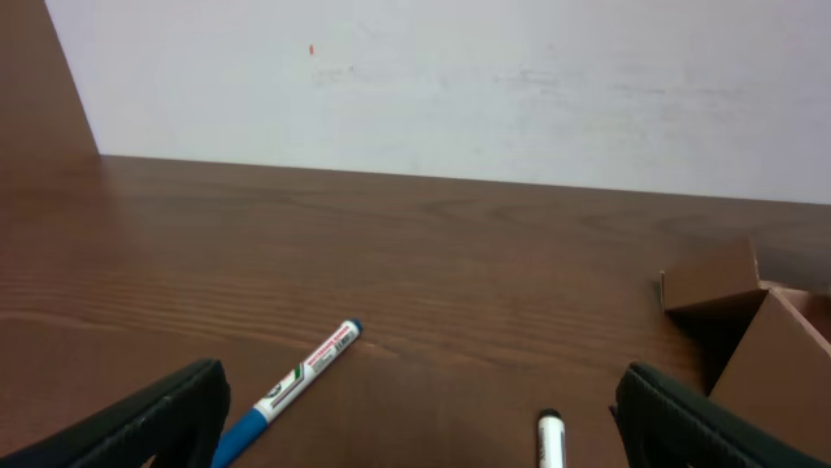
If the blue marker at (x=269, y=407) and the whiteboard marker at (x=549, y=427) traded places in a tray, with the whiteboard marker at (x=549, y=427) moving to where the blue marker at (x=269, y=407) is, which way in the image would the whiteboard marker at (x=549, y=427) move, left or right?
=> left
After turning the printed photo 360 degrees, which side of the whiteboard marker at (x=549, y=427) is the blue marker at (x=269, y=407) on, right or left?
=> left
